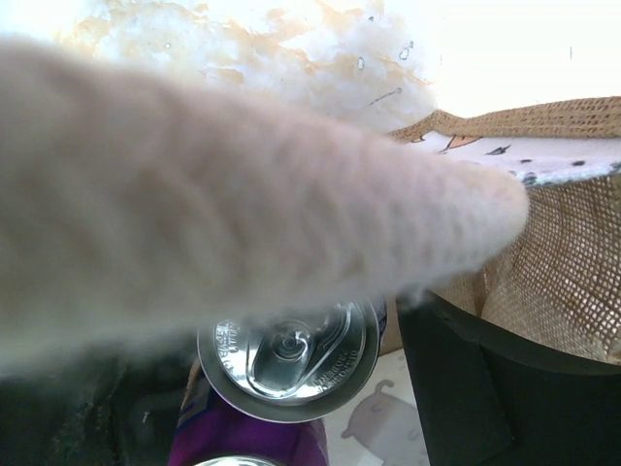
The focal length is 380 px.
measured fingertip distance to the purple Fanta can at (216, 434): 6 cm
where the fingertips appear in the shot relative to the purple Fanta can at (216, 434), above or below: above
